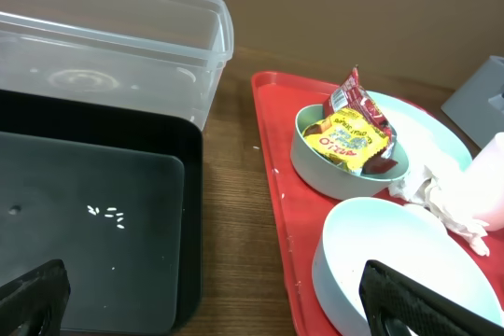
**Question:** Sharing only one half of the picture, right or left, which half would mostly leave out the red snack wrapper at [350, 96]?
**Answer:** Left

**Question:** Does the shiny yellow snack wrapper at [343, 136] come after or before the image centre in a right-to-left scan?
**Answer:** Before

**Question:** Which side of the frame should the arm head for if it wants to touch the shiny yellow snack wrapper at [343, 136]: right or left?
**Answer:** Right

